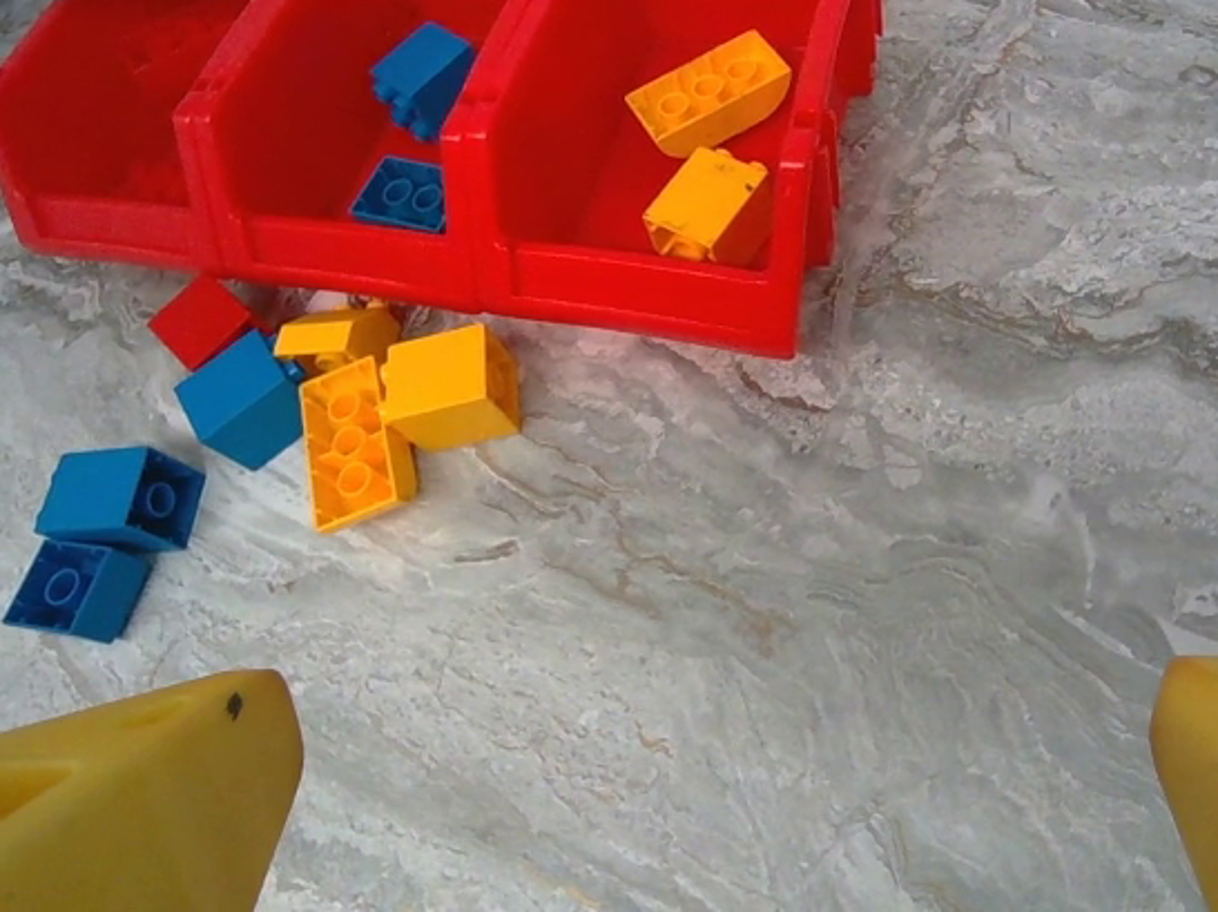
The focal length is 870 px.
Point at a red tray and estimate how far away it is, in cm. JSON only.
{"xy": [195, 121], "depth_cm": 32.9}
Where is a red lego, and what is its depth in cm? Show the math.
Location: (206, 319)
Endpoints: (175, 353), (237, 299)
Apparent span = √((237 − 175)² + (353 − 299)²) = 82 px
True span ≈ 3.2 cm
Depth = focal length × true span ÷ apparent span = 870 × 3.2 ÷ 82 = 34.0 cm
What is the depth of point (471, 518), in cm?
31.9
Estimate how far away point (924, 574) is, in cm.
27.8
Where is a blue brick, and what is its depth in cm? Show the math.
Location: (126, 498)
Endpoints: (115, 545), (126, 450)
Apparent span = √((126 − 115)² + (545 − 450)²) = 96 px
True span ≈ 3.5 cm
Depth = focal length × true span ÷ apparent span = 870 × 3.5 ÷ 96 = 31.7 cm
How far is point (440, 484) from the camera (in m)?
0.328
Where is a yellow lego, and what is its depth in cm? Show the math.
Location: (730, 88)
Endpoints: (650, 131), (782, 62)
Apparent span = √((782 − 650)² + (131 − 62)²) = 149 px
True span ≈ 6.2 cm
Depth = focal length × true span ÷ apparent span = 870 × 6.2 ÷ 149 = 36.2 cm
